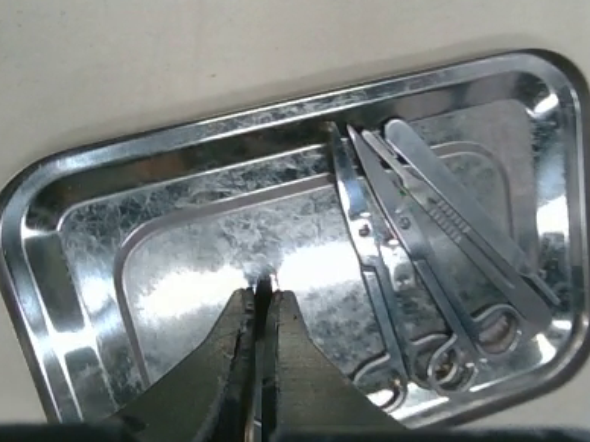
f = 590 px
> What's the depth to the tray at pixel (32, 284)? [cm] Format: JSON
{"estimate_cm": 22.1}
> Would you say pixel (288, 47) lies more than 34 cm from where the camera is? Format: JSON
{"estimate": false}
> Find the depth of pixel (222, 198). [cm] Format: JSON
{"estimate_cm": 23.1}
> is pixel (377, 239) closer than 10 cm to the camera
Format: JSON
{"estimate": false}
> Please give distance of pixel (222, 198) from the tray at pixel (32, 284). [cm] Format: JSON
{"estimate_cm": 7.7}
